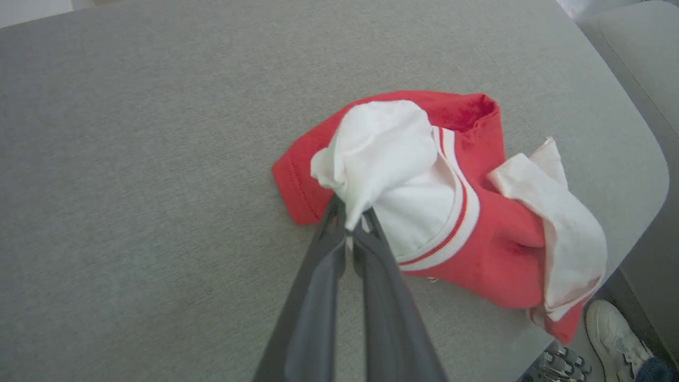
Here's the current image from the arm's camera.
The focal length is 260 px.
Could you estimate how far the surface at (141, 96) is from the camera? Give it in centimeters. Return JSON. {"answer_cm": 20}
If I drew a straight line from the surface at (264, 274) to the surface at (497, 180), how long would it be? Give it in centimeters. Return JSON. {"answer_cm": 18}
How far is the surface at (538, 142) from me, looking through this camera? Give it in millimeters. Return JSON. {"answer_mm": 284}
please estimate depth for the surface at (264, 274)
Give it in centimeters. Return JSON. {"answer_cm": 18}
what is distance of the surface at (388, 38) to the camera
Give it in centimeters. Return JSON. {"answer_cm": 28}
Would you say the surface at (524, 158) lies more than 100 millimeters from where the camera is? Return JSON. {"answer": true}
